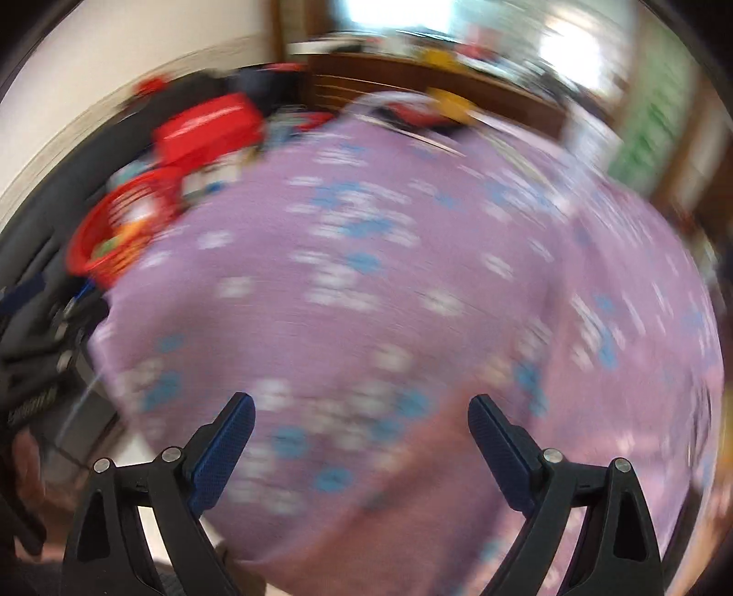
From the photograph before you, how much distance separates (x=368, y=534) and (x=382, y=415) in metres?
0.085

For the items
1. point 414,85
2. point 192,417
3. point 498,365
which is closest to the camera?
point 192,417

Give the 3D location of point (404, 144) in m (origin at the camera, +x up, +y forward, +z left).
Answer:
(0.275, 0.384, -0.068)

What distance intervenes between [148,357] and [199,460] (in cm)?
19.6

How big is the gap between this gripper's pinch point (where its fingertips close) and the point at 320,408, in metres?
0.073

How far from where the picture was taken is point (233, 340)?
0.705 feet

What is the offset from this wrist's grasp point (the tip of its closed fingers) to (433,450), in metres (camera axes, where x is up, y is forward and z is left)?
(-0.054, 0.043, -0.048)

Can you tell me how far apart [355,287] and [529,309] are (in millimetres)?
164

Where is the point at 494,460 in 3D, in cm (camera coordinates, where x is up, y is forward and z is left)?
(-5.0, 8.2, -4.7)

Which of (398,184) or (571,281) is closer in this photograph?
(571,281)

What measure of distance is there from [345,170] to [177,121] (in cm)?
95.2

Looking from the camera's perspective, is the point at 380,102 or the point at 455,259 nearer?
the point at 455,259

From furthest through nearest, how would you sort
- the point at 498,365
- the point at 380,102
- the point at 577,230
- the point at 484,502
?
the point at 380,102, the point at 577,230, the point at 498,365, the point at 484,502

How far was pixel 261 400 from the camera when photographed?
0.627 ft

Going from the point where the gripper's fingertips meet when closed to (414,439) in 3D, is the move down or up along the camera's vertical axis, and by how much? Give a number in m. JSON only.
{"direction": "down", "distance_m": 0.047}

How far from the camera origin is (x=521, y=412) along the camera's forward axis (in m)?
0.183

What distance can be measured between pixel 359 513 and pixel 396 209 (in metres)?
0.291

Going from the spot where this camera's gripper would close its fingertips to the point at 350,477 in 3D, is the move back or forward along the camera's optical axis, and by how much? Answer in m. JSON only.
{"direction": "forward", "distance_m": 0.032}

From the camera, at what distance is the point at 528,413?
7.08 inches

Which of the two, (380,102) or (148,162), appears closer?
(380,102)

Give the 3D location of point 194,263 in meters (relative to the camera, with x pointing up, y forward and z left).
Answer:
(0.057, 0.257, 0.178)

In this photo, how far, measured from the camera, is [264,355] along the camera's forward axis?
210 mm

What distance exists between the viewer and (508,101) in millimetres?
546

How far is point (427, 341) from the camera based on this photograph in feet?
0.707

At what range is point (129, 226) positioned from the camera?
12.27 inches

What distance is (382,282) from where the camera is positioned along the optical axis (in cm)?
24.5

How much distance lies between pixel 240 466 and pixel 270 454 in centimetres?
2.4
